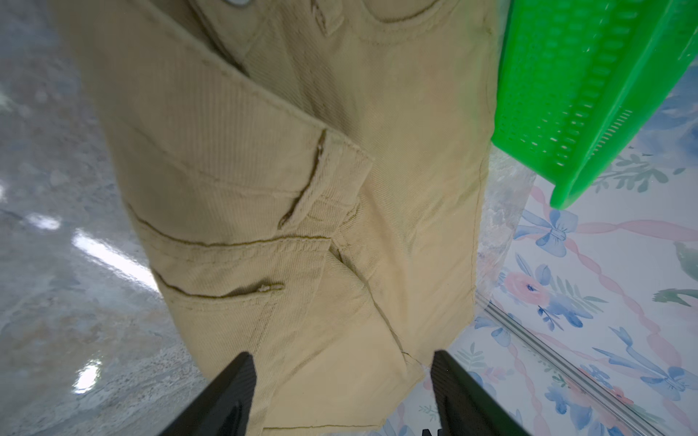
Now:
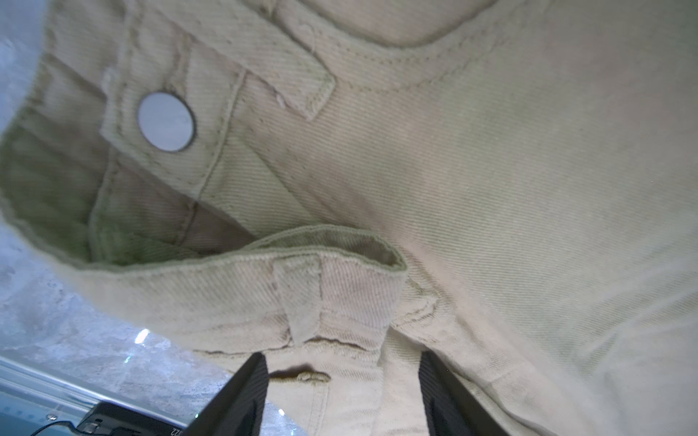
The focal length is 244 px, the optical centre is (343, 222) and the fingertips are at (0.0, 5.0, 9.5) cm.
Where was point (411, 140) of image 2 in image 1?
[368, 78]
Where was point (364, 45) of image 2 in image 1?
[362, 4]
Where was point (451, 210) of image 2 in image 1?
[376, 132]
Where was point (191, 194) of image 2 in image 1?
[236, 53]
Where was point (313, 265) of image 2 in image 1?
[342, 144]
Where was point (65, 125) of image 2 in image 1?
out of view
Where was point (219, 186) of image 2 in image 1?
[257, 58]
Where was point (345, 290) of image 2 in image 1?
[346, 174]
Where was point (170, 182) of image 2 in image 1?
[219, 31]
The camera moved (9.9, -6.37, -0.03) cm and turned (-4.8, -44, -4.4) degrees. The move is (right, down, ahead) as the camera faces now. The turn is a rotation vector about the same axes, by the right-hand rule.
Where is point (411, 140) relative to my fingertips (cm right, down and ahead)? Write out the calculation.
In image 1: (368, 78)
Lens distortion: small
Corrected for the turn = (368, 78) rotated by (4.8, 44, 4.4) degrees = (674, -38)
Parallax in x = 674 - 411 = 263 px
Pixels from centre = 674 - 343 = 331 px
Depth = (focal length · move right - pixels from centre · move ahead) / parallax = (244 · 9.9 - 331 · (-0.03)) / 263 = (2415.6 - (-9.93)) / 263 = 2425.53 / 263 = 9.2 cm
Right of the camera ≈ 2.6 cm
Down from the camera ≈ -2.9 cm
From the fingertips = (right, down, depth) - fingertips = (2.6, -2.9, 9.2) - (0.0, 5.0, 9.5) = (2.6, -7.9, -0.3) cm
Between the fingers? no
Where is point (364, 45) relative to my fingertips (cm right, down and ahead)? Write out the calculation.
In image 1: (362, 4)
Lens distortion: small
Corrected for the turn = (362, 4) rotated by (4.8, 44, 4.4) degrees = (680, -175)
Parallax in x = 680 - 364 = 316 px
Pixels from centre = 680 - 343 = 337 px
Depth = (focal length · move right - pixels from centre · move ahead) / parallax = (244 · 9.9 - 337 · (-0.03)) / 316 = (2415.6 - (-10.11)) / 316 = 2425.71 / 316 = 7.7 cm
Right of the camera ≈ 0.6 cm
Down from the camera ≈ -5.2 cm
From the fingertips = (right, down, depth) - fingertips = (0.6, -5.2, 7.7) - (0.0, 5.0, 9.5) = (0.6, -10.2, -1.8) cm
Between the fingers? no
